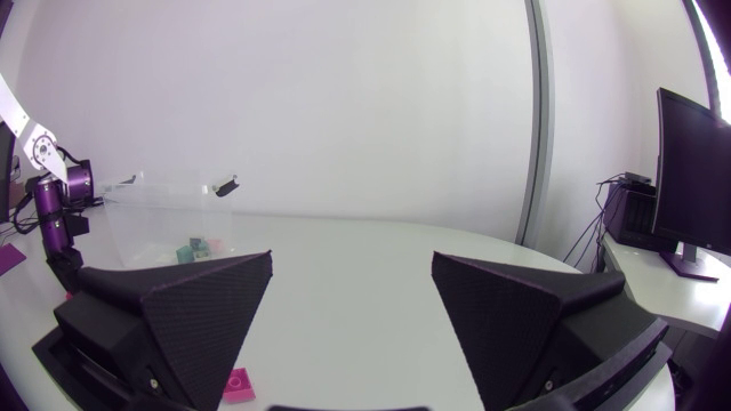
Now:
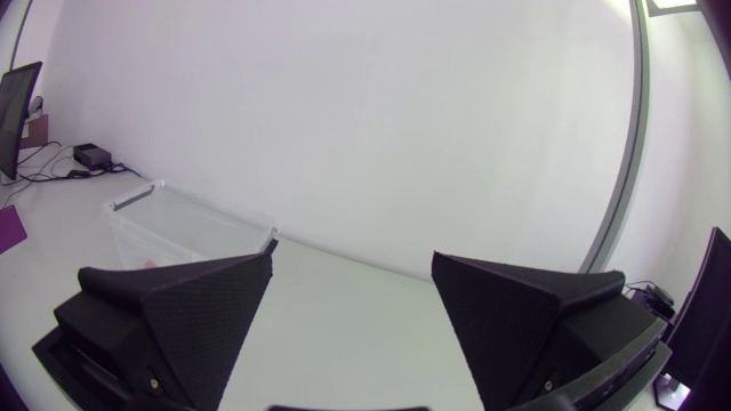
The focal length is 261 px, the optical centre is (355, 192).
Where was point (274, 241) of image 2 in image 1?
[234, 183]
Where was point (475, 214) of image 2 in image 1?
[414, 146]
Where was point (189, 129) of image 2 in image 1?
[155, 145]
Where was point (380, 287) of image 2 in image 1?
[345, 228]
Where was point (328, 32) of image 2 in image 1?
[253, 35]
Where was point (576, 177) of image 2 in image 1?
[501, 94]
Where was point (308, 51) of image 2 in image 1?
[241, 54]
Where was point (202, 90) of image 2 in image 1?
[161, 109]
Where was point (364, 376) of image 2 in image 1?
[338, 285]
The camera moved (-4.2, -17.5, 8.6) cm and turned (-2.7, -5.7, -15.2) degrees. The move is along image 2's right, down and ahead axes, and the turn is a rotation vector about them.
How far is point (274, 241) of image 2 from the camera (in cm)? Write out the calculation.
Same point in image 1: (234, 183)
Lens distortion: too large to triangulate
Depth ≈ 40.2 cm
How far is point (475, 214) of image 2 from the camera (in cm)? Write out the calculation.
Same point in image 1: (414, 146)
Lens distortion: too large to triangulate
Depth ≈ 67.1 cm
